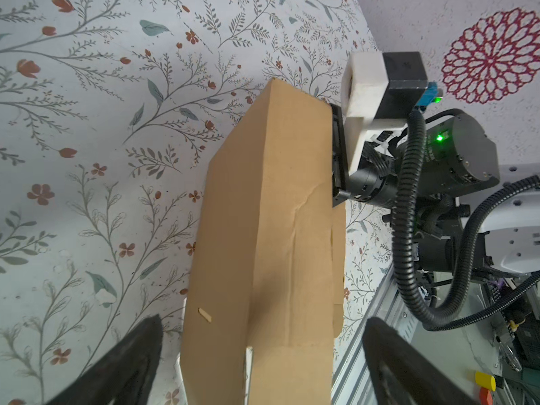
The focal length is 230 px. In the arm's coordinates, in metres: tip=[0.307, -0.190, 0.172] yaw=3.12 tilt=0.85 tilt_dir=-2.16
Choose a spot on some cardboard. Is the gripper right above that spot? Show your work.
Cardboard: pixel (262, 290)
Spot straight below the gripper: (248, 319)
Offset right in the picture ≈ 0.008 m
Offset up in the picture ≈ 0.012 m
Picture right, in the arm's axes = (cos(yaw), sin(yaw)) = (cos(3.12), sin(3.12)) = (-1.000, 0.022)
Picture up, in the arm's axes = (-sin(yaw), cos(yaw)) = (-0.022, -1.000)
Move = offset right * picture right + offset up * picture up = 0.008 * (-1.000, 0.022) + 0.012 * (-0.022, -1.000) = (-0.008, -0.012) m
Target = tip + move = (0.307, -0.190) + (-0.008, -0.012) = (0.299, -0.202) m
Distance to move = sqrt((-0.008)^2 + (-0.012)^2) = 0.014 m
Lined up (within 0.02 m)? 0.014 < 0.02, so yes
